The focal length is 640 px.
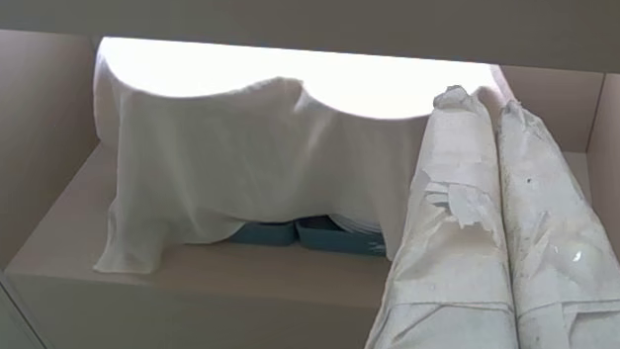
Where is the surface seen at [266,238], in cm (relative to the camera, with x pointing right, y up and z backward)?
(-5.6, -9.0, -93.8)

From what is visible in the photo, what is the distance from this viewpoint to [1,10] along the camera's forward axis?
643mm

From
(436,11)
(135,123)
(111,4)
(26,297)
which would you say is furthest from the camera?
(26,297)

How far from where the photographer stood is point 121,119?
86.8 centimetres

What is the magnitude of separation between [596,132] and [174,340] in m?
0.713

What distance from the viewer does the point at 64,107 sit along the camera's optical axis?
3.508 ft

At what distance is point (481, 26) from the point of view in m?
0.524

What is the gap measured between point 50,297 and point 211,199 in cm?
28.9

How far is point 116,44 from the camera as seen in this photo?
0.884m

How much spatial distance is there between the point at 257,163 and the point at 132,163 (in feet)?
0.538

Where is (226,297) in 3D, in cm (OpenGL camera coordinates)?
(-10.6, -16.4, -90.6)

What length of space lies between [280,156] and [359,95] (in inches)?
5.24

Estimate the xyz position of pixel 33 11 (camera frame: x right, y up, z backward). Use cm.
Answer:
(-24.3, 14.7, -63.4)

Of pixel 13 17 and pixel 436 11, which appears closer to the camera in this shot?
pixel 436 11

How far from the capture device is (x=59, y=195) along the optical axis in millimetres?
1069

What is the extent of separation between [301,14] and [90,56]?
65.3cm

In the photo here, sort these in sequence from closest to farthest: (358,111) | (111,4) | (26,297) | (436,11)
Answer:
(436,11) < (111,4) < (358,111) < (26,297)

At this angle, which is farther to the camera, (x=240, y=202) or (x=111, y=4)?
(x=240, y=202)

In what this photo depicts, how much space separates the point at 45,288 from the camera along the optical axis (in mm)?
980

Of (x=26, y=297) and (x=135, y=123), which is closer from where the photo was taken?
(x=135, y=123)

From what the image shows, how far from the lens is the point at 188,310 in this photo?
3.112 feet

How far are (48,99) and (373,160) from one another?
531 mm

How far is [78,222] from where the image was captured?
3.358ft
